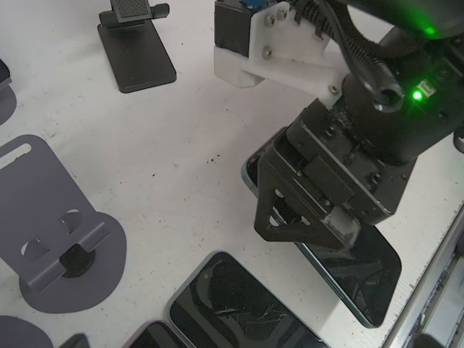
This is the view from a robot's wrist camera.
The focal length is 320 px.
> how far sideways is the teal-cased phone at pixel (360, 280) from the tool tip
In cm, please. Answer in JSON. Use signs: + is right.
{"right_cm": 9.6}
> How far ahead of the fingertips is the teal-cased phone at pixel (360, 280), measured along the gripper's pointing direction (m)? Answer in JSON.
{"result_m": 0.121}
